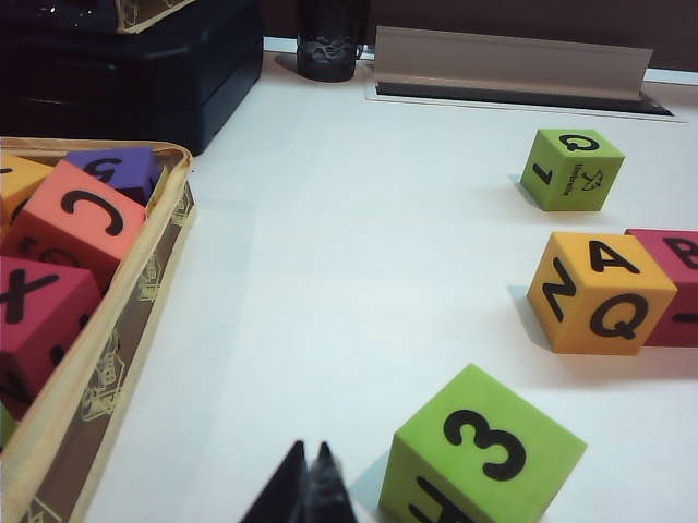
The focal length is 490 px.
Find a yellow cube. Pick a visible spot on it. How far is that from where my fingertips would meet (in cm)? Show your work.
Where the fingertips would meet: at (310, 461), depth ≈ 9.5 cm
Yellow cube: at (600, 293), depth ≈ 25.6 cm
Forward = object depth − fingertip depth = 25.6 − 9.5 = 16.1 cm
Right of the fingertips ≈ 13.4 cm
Down from the fingertips ≈ -2.2 cm
Straight-line distance = √(forward² + right² + down²) = √(16.1² + 13.4² + (-2.2)²) = 21.1 cm
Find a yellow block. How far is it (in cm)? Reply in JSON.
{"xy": [23, 174], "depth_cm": 29.2}
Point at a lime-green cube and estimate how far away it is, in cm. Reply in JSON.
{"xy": [478, 458], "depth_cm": 17.1}
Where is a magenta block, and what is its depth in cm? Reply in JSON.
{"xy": [49, 300], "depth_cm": 20.9}
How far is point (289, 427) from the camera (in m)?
0.231
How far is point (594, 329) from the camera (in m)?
0.272
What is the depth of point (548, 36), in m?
0.670
